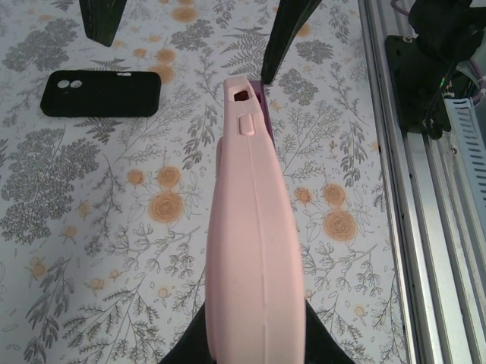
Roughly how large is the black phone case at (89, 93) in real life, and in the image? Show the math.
Real size ≈ 15.2 cm
Edges: (43, 93), (159, 93)
Size in pixels = 159 - 43 = 116 px
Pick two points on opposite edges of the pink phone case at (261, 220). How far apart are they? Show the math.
Real size ≈ 1.8 cm
Edges: (210, 220), (294, 220)
Size in pixels = 294 - 210 = 84 px
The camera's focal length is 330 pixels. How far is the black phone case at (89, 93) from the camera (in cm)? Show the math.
Distance from the camera = focal length * real size / size in pixels = 330 * 15.2 / 116 = 43.2 cm
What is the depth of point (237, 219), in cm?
6.8
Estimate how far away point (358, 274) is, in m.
0.36
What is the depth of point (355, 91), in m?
0.50
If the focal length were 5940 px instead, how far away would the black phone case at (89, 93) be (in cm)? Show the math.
Distance from the camera = focal length * real size / size in pixels = 5940 * 15.2 / 116 = 778.3 cm
